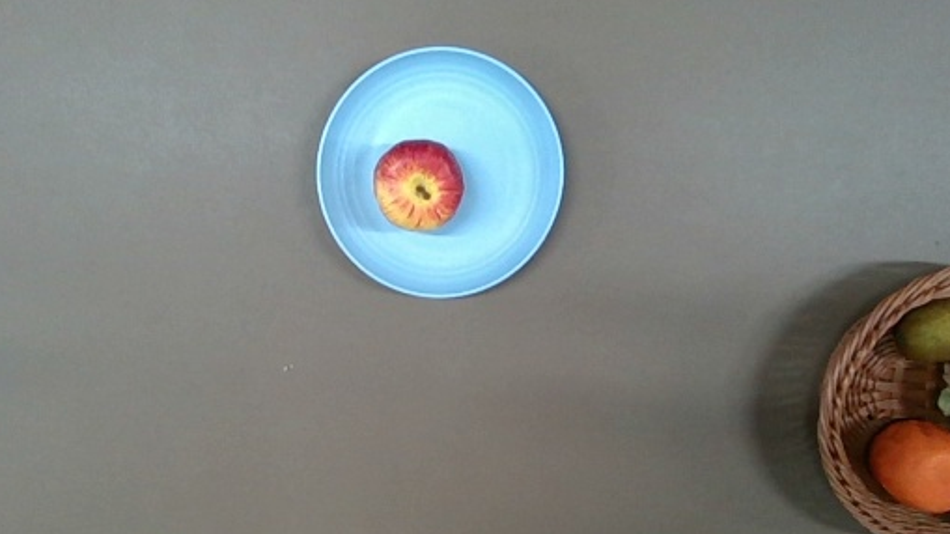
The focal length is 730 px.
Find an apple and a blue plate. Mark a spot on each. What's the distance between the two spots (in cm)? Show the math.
Apple: pixel (419, 174), depth ≈ 54.1 cm
Blue plate: pixel (452, 96), depth ≈ 58.6 cm
Gap across the image ≈ 7.8 cm
Depth gap = 58.6 − 54.1 = 4.5 cm
Distance = √(gap across the image² + depth gap²) = √(7.8² + 4.5²) = 9.0 cm
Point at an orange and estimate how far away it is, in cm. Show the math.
Location: (921, 463)
Edges: (905, 502), (943, 427)
Size in pixels = √((943 − 905)² + (502 − 427)²) = 84 px
Real size ≈ 6.8 cm
Depth = focal length × real size / size in pixels = 730 × 6.8 / 84 = 59.1 cm
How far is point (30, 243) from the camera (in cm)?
61.8
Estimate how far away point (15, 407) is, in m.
0.65
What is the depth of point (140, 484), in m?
0.66
